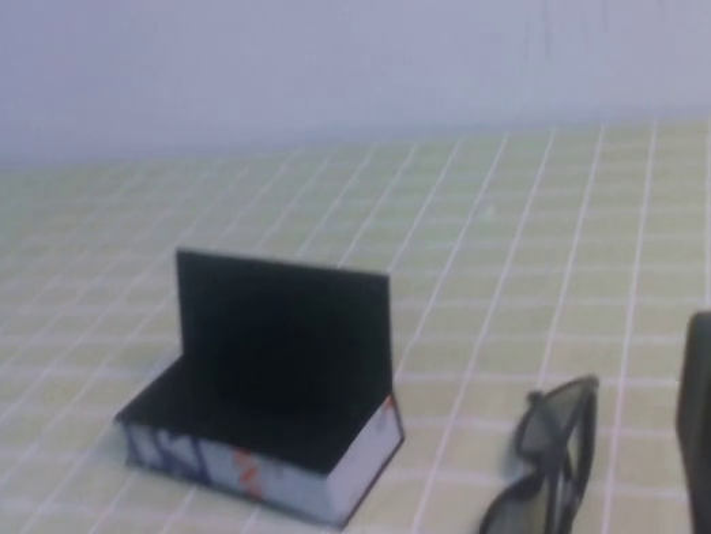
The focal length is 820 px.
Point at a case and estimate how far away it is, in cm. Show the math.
Pixel: (274, 398)
Edge pixels: (237, 494), (313, 265)
Span in the image = √((313 − 237)² + (494 − 265)²) = 241 px
Real span ≈ 13.9 cm
Distance from the camera = focal length × real span / span in the image = 820 × 13.9 / 241 = 47.3 cm
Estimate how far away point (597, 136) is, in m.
0.80
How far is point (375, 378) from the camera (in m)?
0.47
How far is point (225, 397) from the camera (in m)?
0.51
